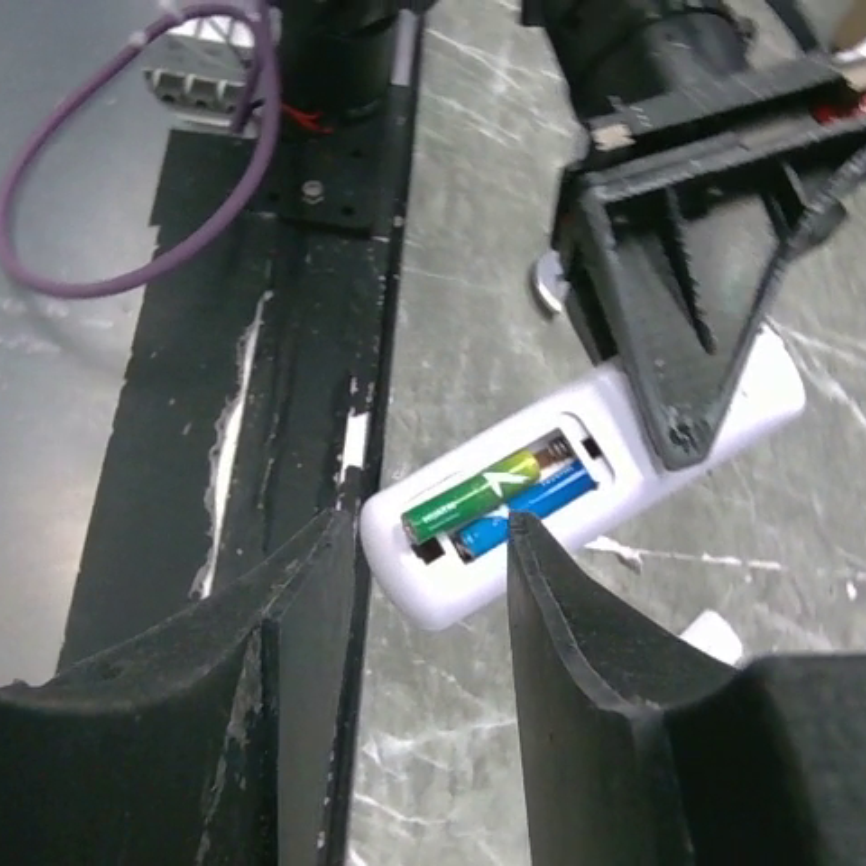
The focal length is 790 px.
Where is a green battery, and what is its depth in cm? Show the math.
Pixel: (471, 497)
Endpoints: (406, 534), (568, 446)
Span in the image = √((568 − 406)² + (534 − 446)²) = 184 px
True span ≈ 5.4 cm
Depth = focal length × true span ÷ span in the image = 790 × 5.4 ÷ 184 = 23.2 cm
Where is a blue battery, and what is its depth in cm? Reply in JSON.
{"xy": [567, 486], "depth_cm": 22.9}
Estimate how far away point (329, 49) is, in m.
0.40
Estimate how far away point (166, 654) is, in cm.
8.0
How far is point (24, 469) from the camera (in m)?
0.34
